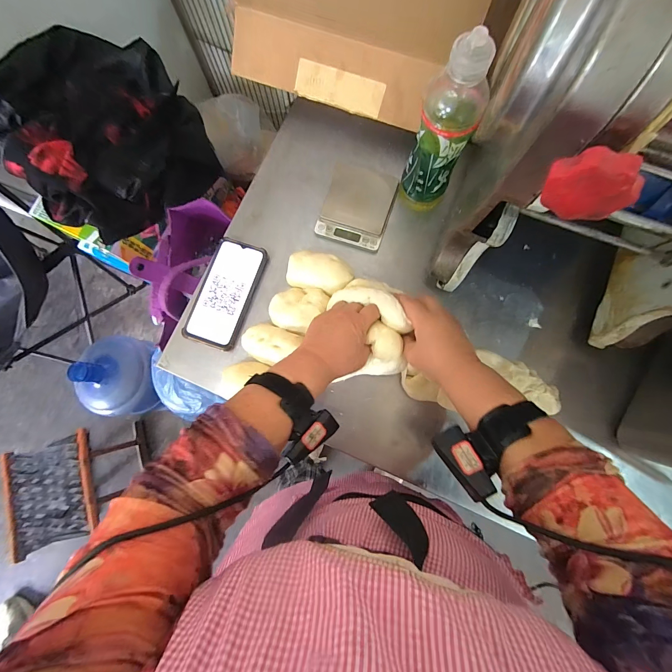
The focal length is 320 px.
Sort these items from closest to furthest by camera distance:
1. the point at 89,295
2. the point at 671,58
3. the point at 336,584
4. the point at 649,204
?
the point at 671,58, the point at 336,584, the point at 649,204, the point at 89,295

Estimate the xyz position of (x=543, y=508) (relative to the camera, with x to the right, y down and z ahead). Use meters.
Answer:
(0.169, 0.141, 0.261)

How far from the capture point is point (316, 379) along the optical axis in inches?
14.13

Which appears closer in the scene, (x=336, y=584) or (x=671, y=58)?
(x=671, y=58)

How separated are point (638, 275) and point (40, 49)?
1041 millimetres

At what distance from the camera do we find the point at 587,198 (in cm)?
17.5

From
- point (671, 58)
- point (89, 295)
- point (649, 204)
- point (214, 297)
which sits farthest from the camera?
point (89, 295)

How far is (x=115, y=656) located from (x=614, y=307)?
58.5 centimetres

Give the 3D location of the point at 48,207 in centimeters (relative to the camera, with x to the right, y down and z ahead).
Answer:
(-57.4, -25.6, 63.9)

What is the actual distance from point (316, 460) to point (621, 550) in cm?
98.9

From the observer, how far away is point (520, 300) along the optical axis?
48.2cm

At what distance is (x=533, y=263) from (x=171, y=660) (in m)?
0.58

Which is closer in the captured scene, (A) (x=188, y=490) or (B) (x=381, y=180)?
(A) (x=188, y=490)

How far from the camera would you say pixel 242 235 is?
516mm

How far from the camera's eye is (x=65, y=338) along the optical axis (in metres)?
1.31

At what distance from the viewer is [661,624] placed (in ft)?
0.62

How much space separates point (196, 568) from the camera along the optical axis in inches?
9.48

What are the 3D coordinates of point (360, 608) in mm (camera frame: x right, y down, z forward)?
(14, 157, 184)

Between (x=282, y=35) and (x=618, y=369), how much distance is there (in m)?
0.72

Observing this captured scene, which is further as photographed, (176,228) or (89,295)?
(89,295)

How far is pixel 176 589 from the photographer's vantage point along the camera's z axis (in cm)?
21.5

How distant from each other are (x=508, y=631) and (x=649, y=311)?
0.37 meters

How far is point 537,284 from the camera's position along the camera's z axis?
483mm
